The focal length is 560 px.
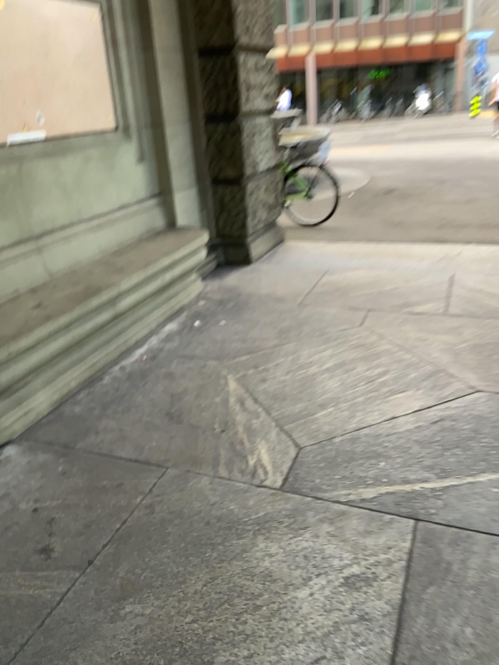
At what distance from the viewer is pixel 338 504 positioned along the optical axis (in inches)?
80.0

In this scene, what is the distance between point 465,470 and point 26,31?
9.94ft

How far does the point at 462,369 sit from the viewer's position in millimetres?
2883

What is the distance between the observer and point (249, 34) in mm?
4496

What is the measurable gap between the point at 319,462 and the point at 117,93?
110 inches

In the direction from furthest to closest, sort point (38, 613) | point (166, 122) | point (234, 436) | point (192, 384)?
point (166, 122) → point (192, 384) → point (234, 436) → point (38, 613)

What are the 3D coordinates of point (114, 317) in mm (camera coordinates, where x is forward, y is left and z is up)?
(3137, 755, 47)

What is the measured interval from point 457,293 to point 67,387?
2.66 m

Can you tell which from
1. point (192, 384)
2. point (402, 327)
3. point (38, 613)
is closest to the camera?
point (38, 613)

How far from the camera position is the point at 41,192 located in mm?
3121

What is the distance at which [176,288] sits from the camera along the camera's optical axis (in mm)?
3828

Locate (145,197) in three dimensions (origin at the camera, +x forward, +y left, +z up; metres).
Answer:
(4.09, 0.76, 0.94)

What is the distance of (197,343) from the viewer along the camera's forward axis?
3.40m

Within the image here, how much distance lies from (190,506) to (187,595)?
39 centimetres

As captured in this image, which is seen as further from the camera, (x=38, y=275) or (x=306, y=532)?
(x=38, y=275)

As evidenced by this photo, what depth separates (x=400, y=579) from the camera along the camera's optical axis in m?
1.70

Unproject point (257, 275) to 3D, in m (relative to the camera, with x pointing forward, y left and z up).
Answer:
(4.55, -0.07, 0.41)

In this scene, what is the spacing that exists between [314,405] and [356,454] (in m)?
0.42

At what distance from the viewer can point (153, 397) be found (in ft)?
9.24

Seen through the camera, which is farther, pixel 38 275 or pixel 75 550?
pixel 38 275

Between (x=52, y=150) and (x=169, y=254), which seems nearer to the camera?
(x=52, y=150)

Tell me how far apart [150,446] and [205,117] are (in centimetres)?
313

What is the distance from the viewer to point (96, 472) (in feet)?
7.48
